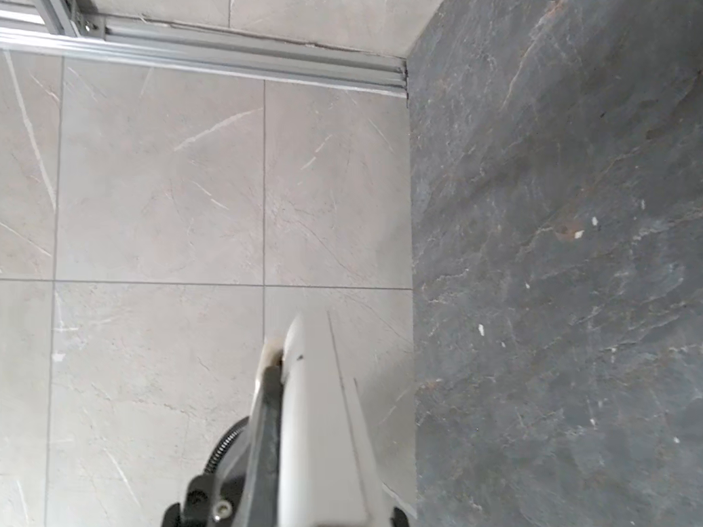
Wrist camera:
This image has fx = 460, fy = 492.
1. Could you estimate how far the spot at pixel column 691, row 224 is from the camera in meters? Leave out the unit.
0.241
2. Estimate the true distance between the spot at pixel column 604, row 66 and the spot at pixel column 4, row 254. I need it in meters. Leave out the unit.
0.611
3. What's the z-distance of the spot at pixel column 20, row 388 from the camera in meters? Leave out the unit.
0.495
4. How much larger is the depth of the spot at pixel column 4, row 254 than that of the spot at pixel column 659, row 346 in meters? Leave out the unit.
0.262
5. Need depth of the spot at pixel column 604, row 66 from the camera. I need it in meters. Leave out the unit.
0.299
